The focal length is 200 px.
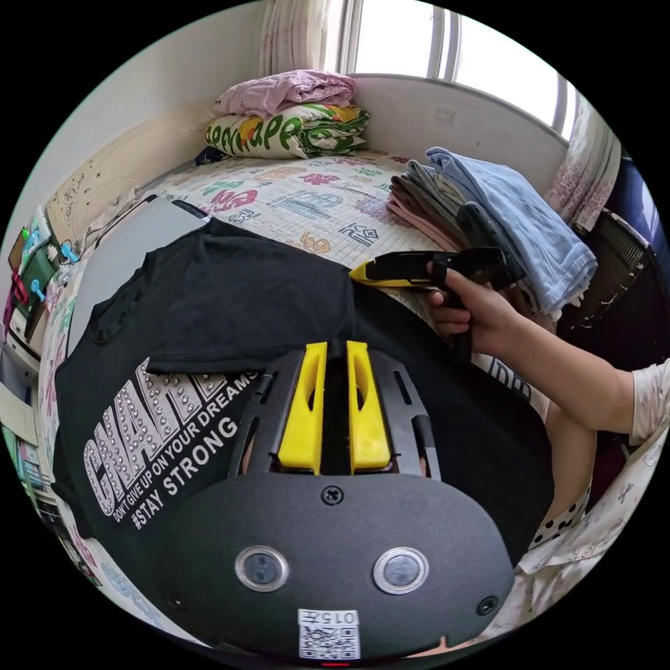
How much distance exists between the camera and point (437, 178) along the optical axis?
387mm

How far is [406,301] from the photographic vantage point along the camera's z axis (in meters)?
0.326

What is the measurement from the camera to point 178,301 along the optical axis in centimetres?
28.9

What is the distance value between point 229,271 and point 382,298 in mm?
285

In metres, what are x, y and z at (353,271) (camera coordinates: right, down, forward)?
(0.029, -0.121, 0.320)

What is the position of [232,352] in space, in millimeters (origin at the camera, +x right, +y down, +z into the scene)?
(-144, 14, 251)

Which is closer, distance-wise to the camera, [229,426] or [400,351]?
[229,426]

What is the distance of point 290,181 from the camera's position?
0.662 m

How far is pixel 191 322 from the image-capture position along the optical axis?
0.889 feet

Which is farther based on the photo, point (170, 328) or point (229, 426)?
point (170, 328)

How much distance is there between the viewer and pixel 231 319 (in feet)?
0.905

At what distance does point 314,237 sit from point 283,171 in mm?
777

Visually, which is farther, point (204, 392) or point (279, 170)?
point (279, 170)

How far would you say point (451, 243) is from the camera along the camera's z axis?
16.89 inches

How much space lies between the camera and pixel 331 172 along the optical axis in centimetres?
75.9

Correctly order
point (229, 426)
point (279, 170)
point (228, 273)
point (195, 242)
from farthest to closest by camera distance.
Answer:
point (279, 170) > point (195, 242) > point (228, 273) > point (229, 426)

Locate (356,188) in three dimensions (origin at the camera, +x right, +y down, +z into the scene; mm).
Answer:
(81, -605, 632)

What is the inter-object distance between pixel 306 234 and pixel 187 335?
34.9 centimetres

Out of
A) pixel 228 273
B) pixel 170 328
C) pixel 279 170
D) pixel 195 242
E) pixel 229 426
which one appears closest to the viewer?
pixel 229 426

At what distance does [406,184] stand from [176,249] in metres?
0.658

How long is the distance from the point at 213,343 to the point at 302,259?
21.7 centimetres

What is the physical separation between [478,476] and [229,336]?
1.326 ft

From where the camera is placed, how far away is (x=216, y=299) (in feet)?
0.965
